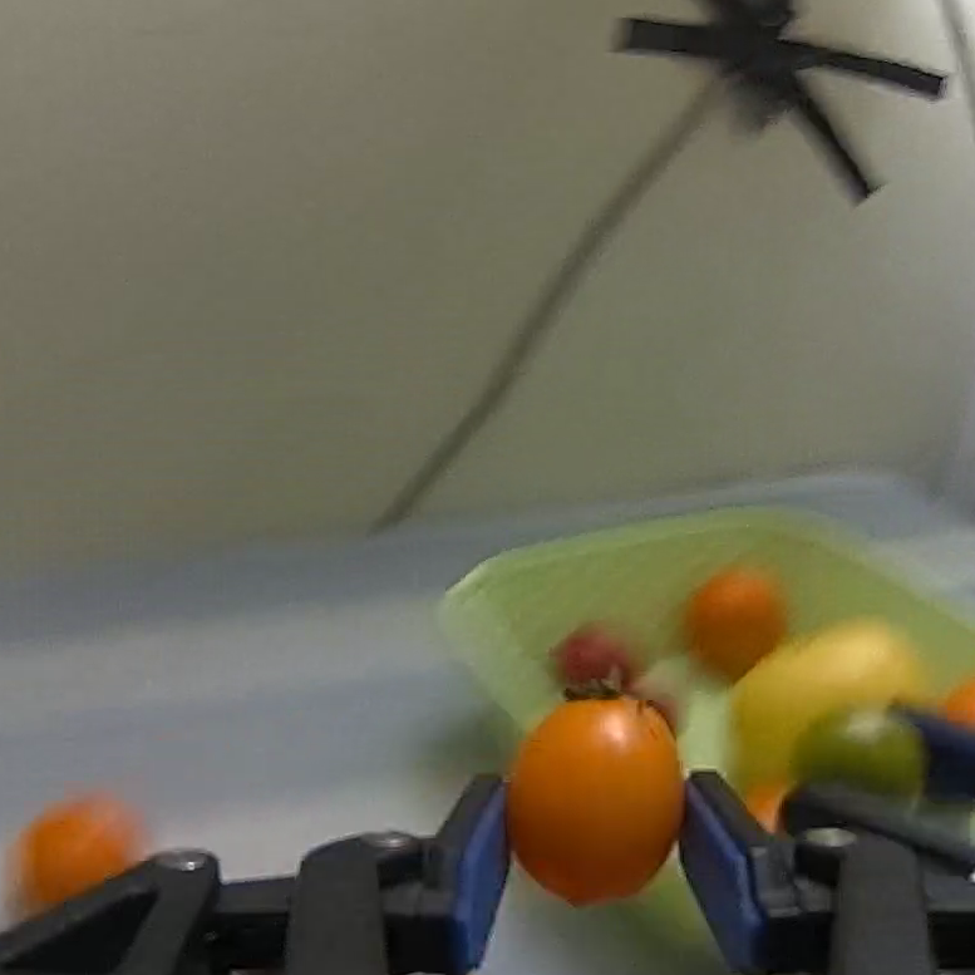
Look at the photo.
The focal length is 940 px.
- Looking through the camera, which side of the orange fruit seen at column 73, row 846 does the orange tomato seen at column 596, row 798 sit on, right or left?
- right
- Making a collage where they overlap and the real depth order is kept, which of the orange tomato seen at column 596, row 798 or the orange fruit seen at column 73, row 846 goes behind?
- the orange fruit
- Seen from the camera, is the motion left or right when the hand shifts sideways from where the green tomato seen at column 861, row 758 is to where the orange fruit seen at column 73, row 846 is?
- left
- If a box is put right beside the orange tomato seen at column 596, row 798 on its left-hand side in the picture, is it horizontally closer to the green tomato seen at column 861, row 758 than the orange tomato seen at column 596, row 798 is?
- no
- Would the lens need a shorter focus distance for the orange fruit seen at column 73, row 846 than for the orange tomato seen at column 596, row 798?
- no
